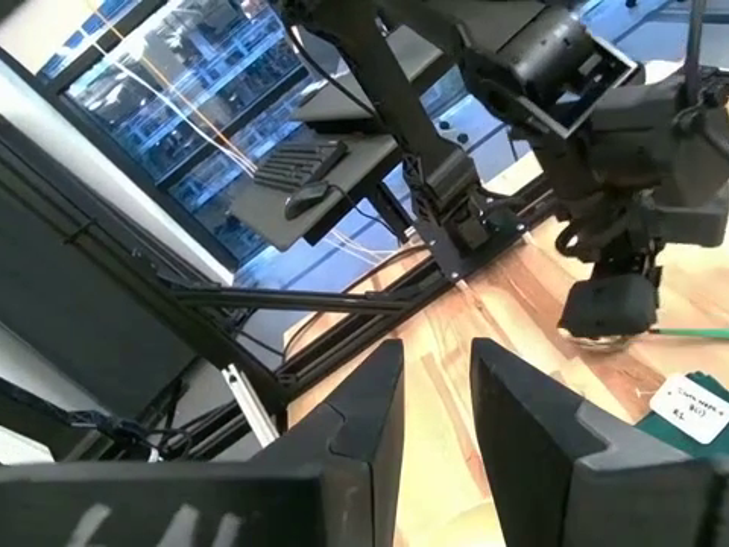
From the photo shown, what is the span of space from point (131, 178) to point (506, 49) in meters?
3.591

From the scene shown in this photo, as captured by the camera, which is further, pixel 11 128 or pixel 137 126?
pixel 137 126

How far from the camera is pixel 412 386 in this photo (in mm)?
593

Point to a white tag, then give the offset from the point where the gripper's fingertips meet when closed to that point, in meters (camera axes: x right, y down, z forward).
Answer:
[690,406], offset (0.232, 0.083, 0.253)

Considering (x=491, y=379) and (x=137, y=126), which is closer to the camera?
(x=491, y=379)

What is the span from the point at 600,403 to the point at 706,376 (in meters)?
0.088

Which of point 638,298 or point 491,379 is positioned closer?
point 491,379

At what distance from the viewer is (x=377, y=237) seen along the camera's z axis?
2.813m

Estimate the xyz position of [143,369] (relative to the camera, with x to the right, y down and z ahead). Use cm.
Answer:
(-129.2, 56.7, 298.1)

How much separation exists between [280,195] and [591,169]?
3.414ft

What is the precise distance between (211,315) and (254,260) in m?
3.181

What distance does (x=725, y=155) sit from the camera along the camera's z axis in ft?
0.912

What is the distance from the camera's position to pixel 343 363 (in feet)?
2.355

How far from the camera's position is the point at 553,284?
564 millimetres

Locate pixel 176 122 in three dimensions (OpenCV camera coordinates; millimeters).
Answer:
(-1302, -1055, 3535)

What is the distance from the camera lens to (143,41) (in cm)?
332.7

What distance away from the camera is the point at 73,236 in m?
0.570

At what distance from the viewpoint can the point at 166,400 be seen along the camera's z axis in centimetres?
302.6
